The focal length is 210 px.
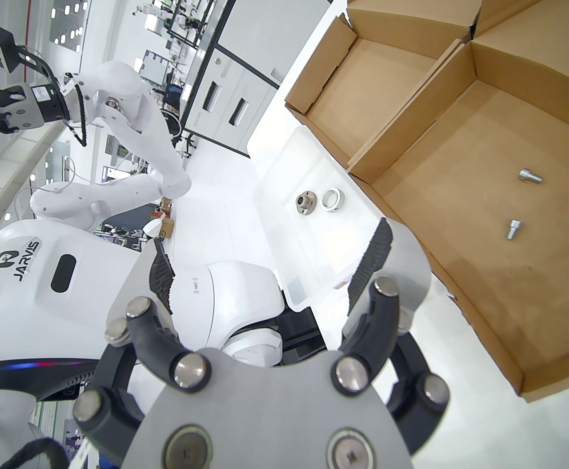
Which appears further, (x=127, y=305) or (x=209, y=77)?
(x=209, y=77)

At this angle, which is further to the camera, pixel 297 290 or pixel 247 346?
pixel 247 346

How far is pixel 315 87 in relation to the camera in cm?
51.4

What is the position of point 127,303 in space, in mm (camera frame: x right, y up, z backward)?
(-58, -31, -83)

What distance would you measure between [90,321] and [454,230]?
1.766 feet

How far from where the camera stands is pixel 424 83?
265 millimetres

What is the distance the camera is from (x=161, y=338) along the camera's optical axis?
0.213ft

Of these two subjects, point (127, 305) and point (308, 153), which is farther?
point (308, 153)

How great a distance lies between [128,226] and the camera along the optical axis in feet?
13.38

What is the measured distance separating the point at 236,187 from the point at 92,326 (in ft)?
7.98

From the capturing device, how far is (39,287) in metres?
0.29

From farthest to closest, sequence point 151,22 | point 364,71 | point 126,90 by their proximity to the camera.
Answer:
point 151,22
point 364,71
point 126,90

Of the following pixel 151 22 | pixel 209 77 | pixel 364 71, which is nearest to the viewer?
pixel 364 71

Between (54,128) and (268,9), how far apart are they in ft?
24.37

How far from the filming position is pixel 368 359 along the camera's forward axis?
2.32 inches

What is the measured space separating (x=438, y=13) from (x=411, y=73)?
0.09 m

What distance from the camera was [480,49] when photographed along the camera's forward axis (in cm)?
22.0

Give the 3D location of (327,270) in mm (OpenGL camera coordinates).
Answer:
(103, -88, -415)

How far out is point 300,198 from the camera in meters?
0.48

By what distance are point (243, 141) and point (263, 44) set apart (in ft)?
1.35

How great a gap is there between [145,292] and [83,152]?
7301 mm

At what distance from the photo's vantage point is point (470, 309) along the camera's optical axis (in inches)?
8.39

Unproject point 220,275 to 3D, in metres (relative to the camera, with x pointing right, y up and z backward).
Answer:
(-0.130, -0.121, -0.512)
